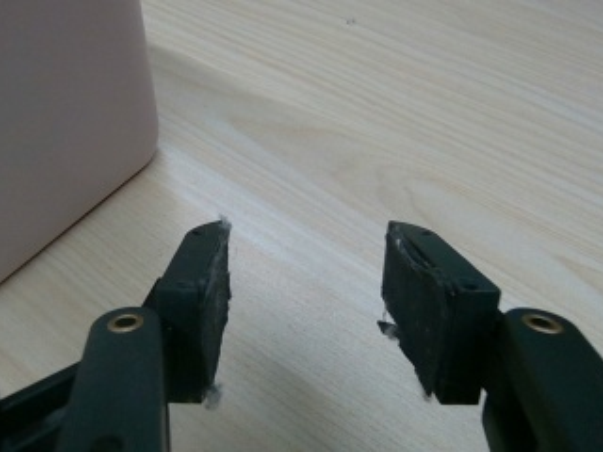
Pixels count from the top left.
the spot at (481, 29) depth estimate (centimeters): 28.4
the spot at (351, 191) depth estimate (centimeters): 18.3
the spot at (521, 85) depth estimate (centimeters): 24.9
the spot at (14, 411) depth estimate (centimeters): 5.6
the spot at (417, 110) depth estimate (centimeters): 22.3
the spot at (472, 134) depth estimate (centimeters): 21.7
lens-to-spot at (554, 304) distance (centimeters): 16.5
